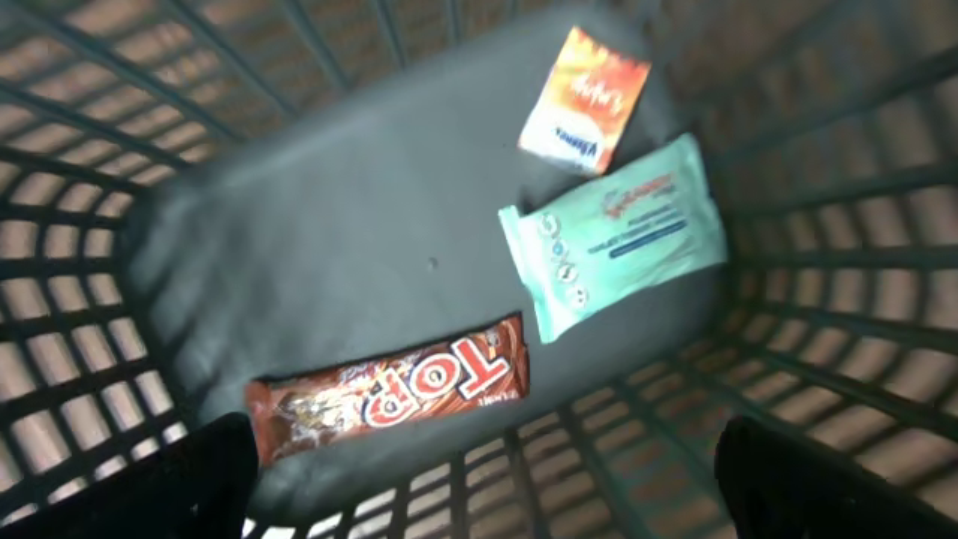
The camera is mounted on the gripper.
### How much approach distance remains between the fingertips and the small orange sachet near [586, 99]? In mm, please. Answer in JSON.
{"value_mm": 225}

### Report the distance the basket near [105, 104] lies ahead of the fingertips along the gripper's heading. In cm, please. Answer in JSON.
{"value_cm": 15.0}

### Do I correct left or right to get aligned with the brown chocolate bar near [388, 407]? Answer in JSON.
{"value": "left"}

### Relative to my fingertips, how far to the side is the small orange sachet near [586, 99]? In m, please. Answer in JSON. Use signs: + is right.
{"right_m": 0.060}

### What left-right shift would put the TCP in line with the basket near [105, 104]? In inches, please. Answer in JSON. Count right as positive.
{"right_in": -6.5}

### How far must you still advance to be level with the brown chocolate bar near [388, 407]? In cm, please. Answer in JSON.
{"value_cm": 15.2}

